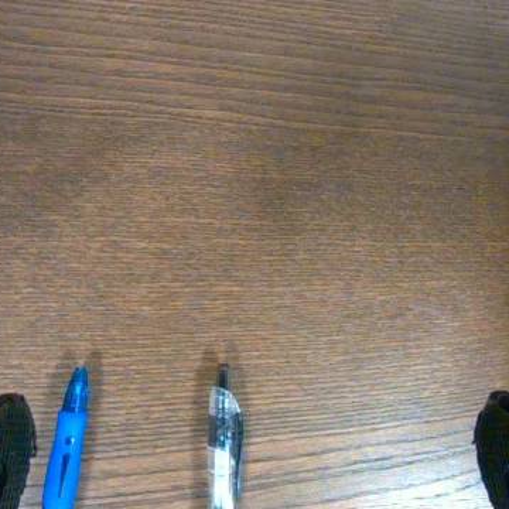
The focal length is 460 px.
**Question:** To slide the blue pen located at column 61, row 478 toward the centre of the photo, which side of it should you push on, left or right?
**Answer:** left

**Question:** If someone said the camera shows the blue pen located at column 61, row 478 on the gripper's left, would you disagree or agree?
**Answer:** agree

